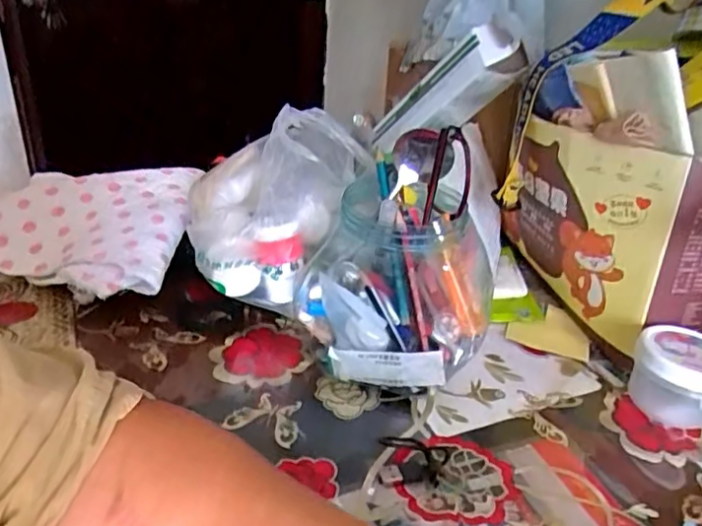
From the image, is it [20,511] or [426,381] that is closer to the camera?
[20,511]

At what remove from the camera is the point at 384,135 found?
0.602 metres

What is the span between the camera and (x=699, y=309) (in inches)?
18.02

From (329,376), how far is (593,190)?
24.9 cm

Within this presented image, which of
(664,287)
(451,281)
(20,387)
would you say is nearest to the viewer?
(20,387)

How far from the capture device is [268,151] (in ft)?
1.516

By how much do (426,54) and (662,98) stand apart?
1.096 feet

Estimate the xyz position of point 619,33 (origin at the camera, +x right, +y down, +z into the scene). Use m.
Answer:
(0.219, -0.187, 0.490)

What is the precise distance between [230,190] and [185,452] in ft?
0.869

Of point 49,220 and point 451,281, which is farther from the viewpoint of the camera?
point 49,220

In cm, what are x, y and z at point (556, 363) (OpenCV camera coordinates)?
(16.6, 8.2, 48.6)

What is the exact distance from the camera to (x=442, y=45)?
650 millimetres

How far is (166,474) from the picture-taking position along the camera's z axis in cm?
28.7

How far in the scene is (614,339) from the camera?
19.19 inches

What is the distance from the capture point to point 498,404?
44.7cm

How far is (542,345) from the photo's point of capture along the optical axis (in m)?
0.508

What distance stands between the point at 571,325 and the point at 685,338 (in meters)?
0.102

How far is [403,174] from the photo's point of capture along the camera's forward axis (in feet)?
1.387

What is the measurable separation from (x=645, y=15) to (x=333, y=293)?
13.39 inches

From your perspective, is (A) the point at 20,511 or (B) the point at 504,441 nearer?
(A) the point at 20,511

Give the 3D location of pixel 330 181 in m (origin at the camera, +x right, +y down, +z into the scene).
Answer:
(-0.017, -0.068, 0.499)

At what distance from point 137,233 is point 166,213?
4.0cm

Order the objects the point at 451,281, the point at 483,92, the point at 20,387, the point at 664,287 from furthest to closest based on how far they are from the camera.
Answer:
the point at 483,92
the point at 664,287
the point at 451,281
the point at 20,387
